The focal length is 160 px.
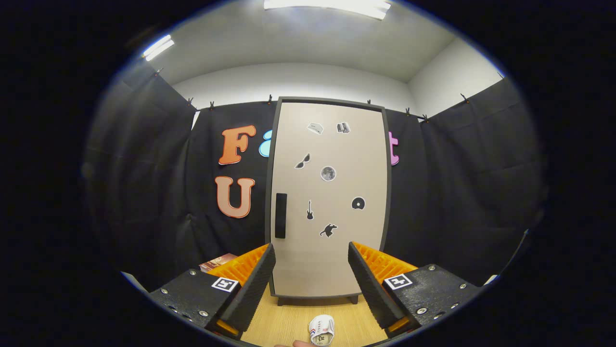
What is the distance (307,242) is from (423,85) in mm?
2480

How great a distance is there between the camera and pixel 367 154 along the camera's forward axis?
1.549 ft

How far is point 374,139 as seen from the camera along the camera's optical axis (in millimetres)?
478

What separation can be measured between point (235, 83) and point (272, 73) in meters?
0.469

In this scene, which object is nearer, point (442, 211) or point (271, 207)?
point (271, 207)

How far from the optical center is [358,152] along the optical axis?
1.549ft

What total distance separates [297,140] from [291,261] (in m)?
0.436

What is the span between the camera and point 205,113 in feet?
3.505

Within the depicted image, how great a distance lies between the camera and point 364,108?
0.492 meters

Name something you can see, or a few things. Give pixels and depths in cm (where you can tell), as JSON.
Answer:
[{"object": "small white shoe", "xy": [321, 330]}, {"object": "dark handle", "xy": [280, 215], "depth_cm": 41.6}, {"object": "tall beige shoe cabinet", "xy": [329, 193], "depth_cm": 45.8}, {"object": "wooden floor", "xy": [289, 323]}]

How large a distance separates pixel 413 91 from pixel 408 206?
1.970m

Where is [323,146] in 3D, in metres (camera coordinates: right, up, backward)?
(0.034, 0.116, -0.471)

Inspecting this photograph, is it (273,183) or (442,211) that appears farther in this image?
(442,211)

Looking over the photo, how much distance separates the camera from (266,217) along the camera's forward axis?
44.4cm

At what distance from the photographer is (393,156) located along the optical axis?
1062 mm

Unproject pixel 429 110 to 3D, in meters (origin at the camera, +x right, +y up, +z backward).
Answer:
(1.475, 1.004, -1.393)

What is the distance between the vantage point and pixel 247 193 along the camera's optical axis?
0.951 metres

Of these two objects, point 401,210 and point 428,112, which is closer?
point 401,210
